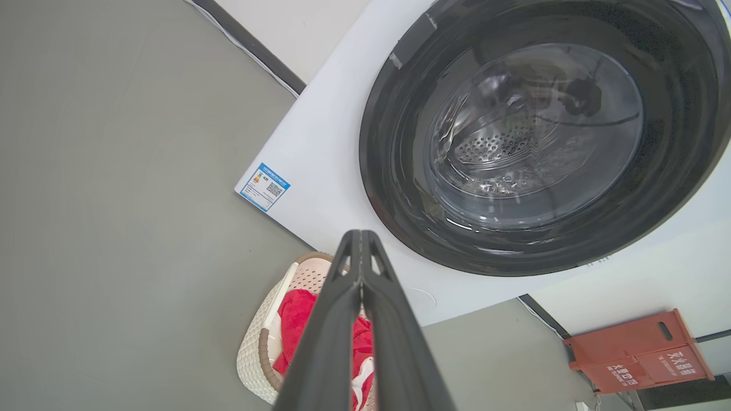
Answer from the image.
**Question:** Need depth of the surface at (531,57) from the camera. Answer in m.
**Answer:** 0.384 meters or so.

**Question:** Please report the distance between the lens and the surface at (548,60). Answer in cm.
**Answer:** That's 38.4 centimeters.

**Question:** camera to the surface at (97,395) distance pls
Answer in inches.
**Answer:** Around 12.8 inches.

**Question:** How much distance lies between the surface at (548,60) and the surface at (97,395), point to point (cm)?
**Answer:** Approximately 74.4 centimeters.

